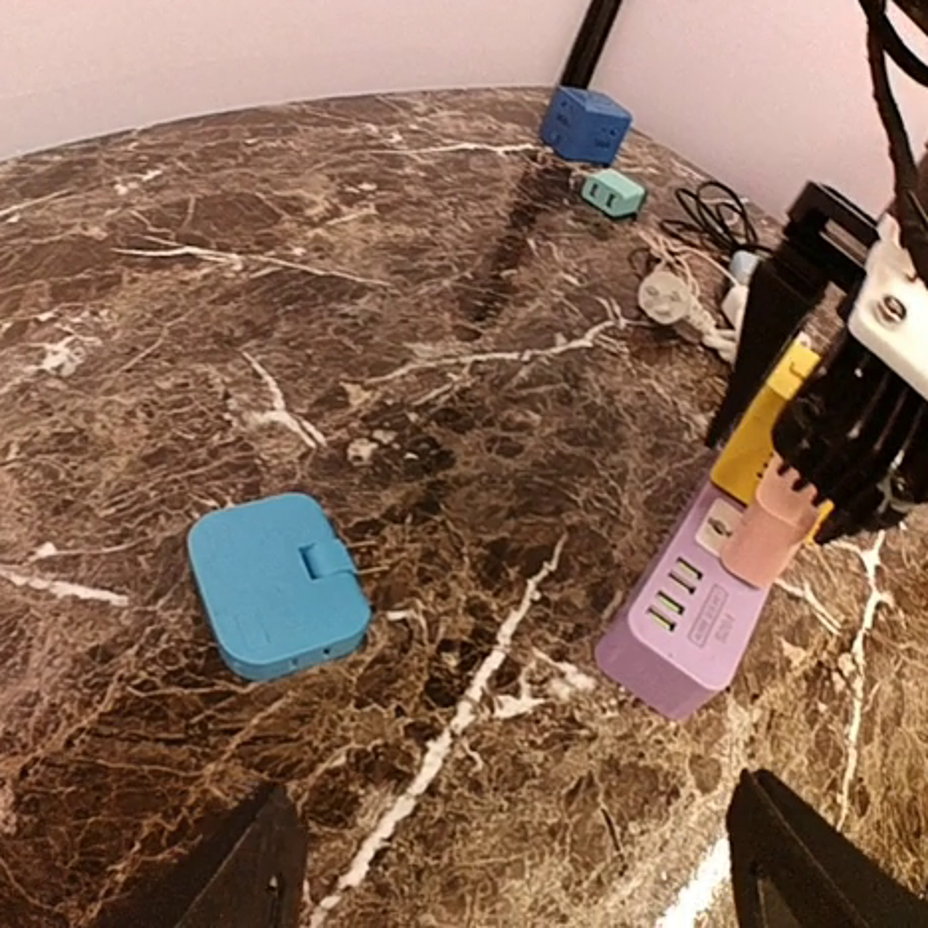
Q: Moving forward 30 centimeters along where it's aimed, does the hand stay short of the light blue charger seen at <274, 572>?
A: no
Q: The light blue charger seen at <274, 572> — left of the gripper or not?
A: yes
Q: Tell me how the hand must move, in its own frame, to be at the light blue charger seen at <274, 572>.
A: left 8.4 centimeters / down 4.4 centimeters / forward 13.1 centimeters
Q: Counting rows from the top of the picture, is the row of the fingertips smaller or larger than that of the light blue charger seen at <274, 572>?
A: larger
